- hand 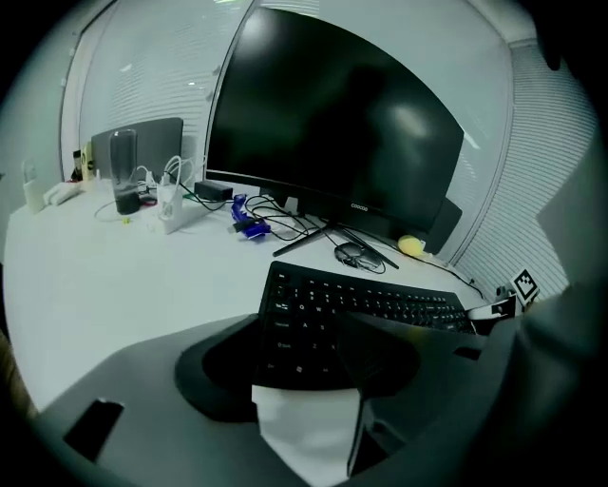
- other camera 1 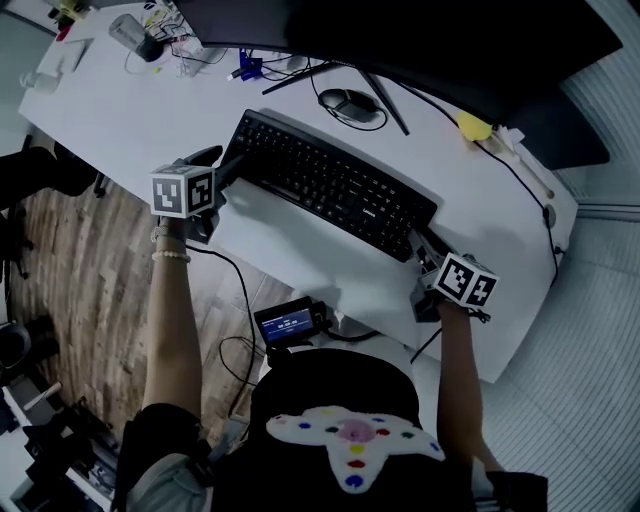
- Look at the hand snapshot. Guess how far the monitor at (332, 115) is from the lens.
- about 8.3 inches
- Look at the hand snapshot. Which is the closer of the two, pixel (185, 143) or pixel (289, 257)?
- pixel (289, 257)
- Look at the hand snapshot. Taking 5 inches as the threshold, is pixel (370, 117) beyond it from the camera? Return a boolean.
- true
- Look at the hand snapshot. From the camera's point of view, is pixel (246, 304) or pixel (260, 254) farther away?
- pixel (260, 254)
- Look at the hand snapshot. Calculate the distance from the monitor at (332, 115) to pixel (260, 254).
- about 11.3 inches
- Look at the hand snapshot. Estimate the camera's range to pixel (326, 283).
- about 5.9 inches
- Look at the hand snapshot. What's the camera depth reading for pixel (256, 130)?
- about 8.0 inches
